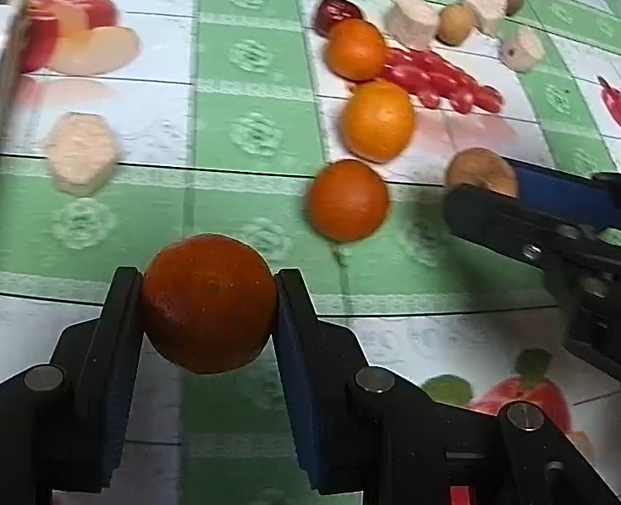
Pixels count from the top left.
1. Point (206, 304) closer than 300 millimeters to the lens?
Yes
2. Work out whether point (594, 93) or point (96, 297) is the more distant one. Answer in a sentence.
Between point (594, 93) and point (96, 297), the greater distance from the camera belongs to point (594, 93).
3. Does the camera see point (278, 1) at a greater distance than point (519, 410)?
Yes
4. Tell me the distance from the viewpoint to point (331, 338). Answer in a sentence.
Point (331, 338) appears at a camera distance of 99 millimeters.
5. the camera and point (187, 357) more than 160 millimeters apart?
No
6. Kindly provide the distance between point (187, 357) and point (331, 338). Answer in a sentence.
The distance of point (187, 357) from point (331, 338) is about 32 millimeters.
